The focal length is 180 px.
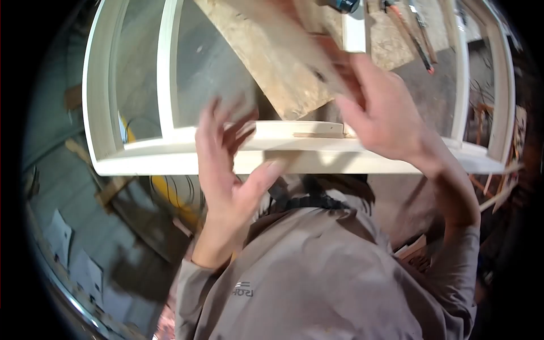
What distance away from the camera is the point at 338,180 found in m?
0.46

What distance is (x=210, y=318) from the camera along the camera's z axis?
177mm

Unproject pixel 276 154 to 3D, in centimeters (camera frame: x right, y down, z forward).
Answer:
(-2.2, -3.4, 29.9)

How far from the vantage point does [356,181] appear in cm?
51.5

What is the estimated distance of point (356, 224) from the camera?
0.33 m

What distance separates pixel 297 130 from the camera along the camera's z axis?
383 mm

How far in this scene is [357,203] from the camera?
41.4cm

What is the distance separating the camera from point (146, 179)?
4.226ft

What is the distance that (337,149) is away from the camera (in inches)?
12.11

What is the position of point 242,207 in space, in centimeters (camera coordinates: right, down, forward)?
(-4.9, 3.4, 17.3)

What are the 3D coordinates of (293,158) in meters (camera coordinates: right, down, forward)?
(0.006, -0.027, 0.300)

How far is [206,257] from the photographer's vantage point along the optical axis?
24.9 centimetres
